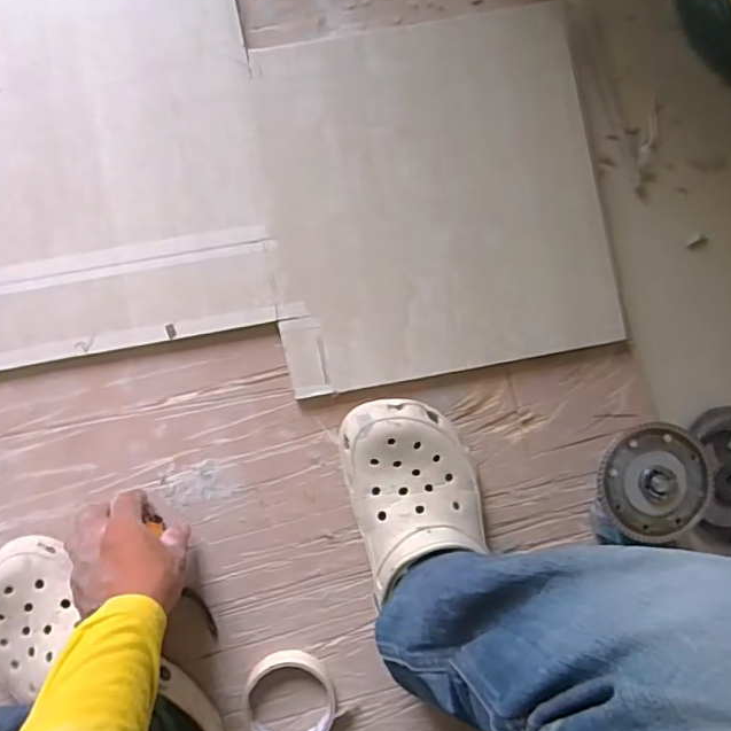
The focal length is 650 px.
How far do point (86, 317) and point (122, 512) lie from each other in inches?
7.14

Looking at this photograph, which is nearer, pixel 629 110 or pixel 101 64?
pixel 101 64

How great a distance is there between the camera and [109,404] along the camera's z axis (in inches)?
23.29

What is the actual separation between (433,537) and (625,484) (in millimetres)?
165

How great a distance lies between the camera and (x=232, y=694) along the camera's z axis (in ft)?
1.977

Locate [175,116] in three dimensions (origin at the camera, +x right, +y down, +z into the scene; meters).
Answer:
(-0.173, -0.226, 0.591)

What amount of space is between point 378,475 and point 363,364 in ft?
0.343

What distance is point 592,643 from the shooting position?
0.239m

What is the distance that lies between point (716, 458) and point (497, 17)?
0.471m

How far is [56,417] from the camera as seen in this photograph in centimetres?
59.2

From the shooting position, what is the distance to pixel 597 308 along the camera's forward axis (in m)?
0.614

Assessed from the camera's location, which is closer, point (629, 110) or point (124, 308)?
point (124, 308)

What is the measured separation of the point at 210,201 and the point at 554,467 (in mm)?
411

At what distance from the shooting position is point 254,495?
1.987ft

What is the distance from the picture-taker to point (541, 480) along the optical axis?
0.630 metres

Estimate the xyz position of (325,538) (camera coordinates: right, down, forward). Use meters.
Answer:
(-0.038, 0.162, 0.605)

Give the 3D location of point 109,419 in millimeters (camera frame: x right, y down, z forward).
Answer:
(-235, 50, 593)

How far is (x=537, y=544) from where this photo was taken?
0.622 meters

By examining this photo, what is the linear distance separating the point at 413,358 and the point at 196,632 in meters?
0.324

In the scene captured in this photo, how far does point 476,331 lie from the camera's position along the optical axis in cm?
60.9
